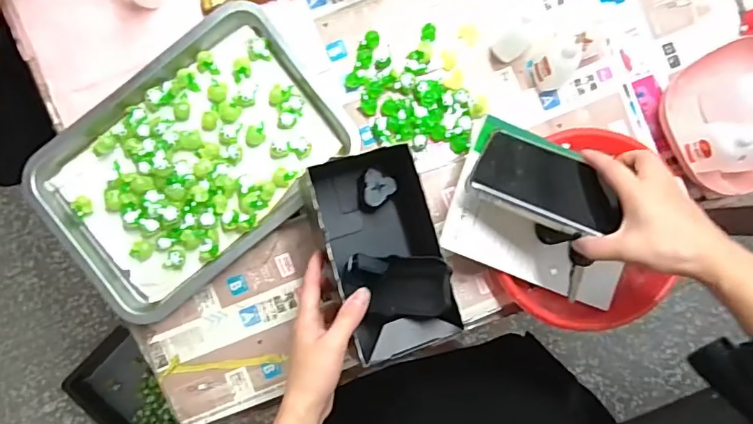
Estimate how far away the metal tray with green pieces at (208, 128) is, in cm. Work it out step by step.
Endpoints: (72, 258), (308, 70)
Real size ≈ 31.2 cm
Size in the image = sqrt((308 - 72)^2 + (258 - 70)^2) = 302 px
Focal length ≈ 510 px
Distance = focal length * real size / size in the image = 510 * 31.2 / 302 = 52.7 cm
